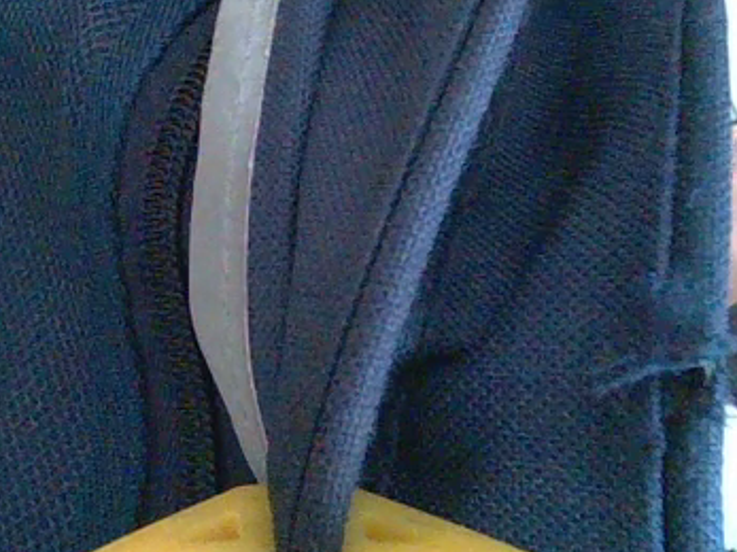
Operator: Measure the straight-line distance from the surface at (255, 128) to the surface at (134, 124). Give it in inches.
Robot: 1.2
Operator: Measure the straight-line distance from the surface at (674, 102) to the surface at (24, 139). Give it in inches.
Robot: 3.5
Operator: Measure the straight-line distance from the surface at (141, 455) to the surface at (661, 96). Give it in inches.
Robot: 3.0
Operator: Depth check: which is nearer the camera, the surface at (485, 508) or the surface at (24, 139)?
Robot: surface at (485, 508)
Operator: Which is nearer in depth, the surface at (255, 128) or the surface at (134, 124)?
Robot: surface at (255, 128)
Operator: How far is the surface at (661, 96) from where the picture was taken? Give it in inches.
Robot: 3.9
